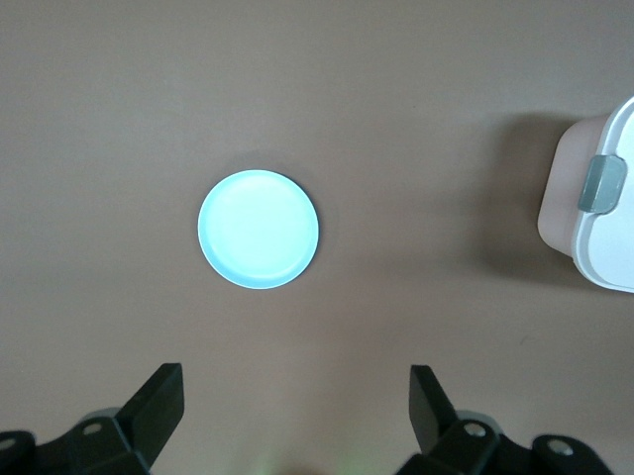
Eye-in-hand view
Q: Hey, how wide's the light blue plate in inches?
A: 7.3 inches
